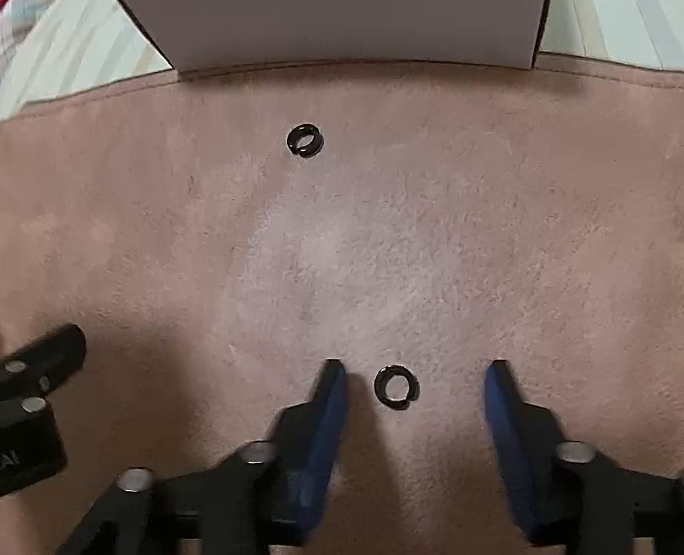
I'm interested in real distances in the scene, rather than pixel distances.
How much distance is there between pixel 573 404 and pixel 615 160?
92 millimetres

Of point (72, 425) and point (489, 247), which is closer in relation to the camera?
point (489, 247)

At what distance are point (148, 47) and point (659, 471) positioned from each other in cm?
32.3

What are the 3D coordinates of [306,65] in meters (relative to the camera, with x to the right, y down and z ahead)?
(-0.019, -0.095, 0.175)

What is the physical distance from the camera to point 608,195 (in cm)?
12.7

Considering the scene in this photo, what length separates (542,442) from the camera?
0.244 ft

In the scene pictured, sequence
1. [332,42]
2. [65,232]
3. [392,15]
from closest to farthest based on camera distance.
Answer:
[392,15] < [332,42] < [65,232]

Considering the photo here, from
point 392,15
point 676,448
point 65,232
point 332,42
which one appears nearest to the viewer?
point 676,448

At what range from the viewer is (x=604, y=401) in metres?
0.11

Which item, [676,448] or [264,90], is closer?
[676,448]

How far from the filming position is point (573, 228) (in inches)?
5.04

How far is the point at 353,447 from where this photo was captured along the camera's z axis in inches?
5.01

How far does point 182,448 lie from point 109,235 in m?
0.10

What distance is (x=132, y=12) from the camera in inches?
5.91

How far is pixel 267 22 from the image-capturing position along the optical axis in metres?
0.15

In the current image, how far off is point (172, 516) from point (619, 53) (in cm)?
22.7

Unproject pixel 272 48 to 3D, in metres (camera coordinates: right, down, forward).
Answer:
(-0.035, -0.101, 0.169)

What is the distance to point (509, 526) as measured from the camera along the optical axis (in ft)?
0.36

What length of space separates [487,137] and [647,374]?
103 mm

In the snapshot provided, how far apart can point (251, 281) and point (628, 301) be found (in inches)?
5.17

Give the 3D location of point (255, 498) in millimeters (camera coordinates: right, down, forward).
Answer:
(-17, 39, 68)

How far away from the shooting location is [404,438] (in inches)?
4.90
